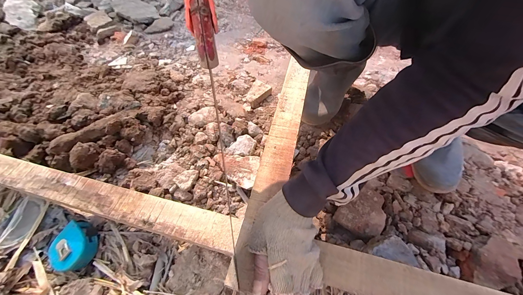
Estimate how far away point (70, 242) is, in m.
0.408
